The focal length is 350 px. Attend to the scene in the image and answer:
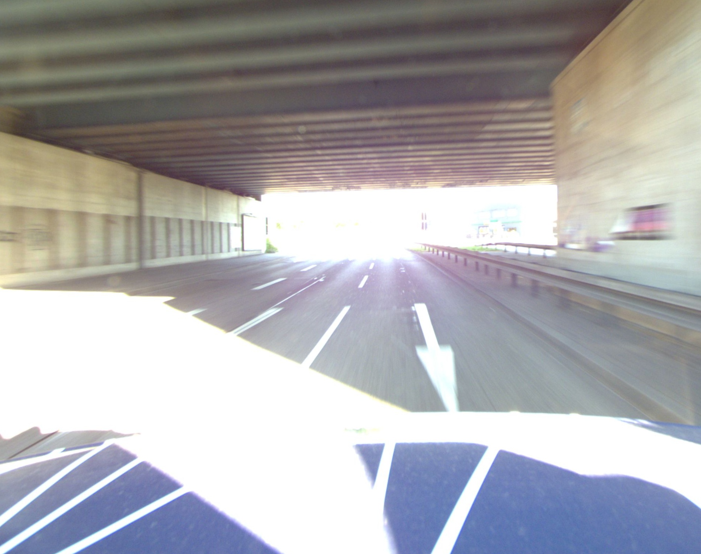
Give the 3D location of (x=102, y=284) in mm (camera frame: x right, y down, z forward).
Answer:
(-8368, 161, 13349)

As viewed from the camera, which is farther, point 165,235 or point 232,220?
point 232,220

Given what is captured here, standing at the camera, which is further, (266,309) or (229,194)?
(229,194)

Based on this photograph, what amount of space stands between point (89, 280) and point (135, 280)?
1.46m

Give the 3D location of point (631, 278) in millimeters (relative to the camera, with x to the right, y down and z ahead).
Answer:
(4080, 44, 4512)

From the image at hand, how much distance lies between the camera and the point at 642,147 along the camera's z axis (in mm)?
4063

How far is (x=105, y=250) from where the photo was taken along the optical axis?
14.9m

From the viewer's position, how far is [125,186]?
1574cm

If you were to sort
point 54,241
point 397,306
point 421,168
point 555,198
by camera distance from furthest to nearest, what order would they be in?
point 421,168 > point 54,241 > point 397,306 > point 555,198

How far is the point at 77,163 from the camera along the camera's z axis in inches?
533

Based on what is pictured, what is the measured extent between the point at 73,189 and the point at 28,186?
1.51 meters

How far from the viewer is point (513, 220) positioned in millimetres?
61474

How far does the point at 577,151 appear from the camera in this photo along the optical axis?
5.71 m

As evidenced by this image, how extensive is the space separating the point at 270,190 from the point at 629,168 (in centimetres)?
2449

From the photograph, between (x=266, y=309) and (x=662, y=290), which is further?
(x=266, y=309)

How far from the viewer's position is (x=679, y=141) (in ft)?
11.3

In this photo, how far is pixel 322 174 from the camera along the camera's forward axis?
19.6 metres

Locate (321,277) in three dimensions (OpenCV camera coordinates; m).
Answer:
(-1.13, -0.05, 15.20)

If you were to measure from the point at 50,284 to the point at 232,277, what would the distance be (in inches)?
226

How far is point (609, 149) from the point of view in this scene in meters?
4.79

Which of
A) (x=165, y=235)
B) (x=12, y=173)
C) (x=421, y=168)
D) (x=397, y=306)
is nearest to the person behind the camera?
(x=397, y=306)

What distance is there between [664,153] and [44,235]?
1638 cm

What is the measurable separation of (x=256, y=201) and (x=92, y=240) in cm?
1551
